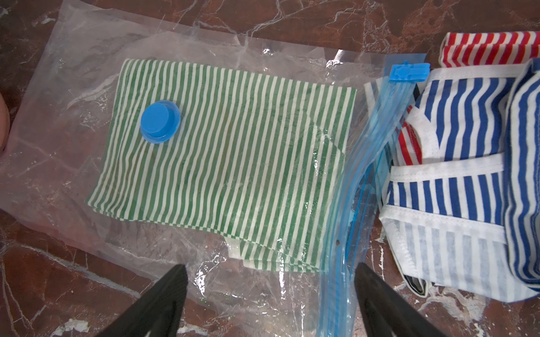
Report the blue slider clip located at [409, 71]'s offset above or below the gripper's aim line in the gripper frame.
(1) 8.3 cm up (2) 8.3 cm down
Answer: 1
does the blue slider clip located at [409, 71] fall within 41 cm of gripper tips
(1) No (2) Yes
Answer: 2
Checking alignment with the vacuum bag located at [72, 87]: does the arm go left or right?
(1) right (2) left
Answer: 2
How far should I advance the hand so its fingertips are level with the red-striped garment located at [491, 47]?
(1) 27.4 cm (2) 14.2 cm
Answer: 2
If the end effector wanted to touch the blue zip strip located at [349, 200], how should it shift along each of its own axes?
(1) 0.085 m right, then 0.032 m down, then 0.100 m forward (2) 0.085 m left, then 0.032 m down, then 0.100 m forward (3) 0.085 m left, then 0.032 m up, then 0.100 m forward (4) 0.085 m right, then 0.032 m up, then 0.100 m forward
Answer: 1
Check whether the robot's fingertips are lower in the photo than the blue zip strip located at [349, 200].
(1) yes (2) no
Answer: 1
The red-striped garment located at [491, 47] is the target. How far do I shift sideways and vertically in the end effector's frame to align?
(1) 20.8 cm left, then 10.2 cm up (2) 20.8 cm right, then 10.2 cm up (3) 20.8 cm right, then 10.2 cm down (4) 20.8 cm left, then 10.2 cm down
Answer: 2
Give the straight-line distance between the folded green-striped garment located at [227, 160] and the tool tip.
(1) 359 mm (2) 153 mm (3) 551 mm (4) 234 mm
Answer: 2
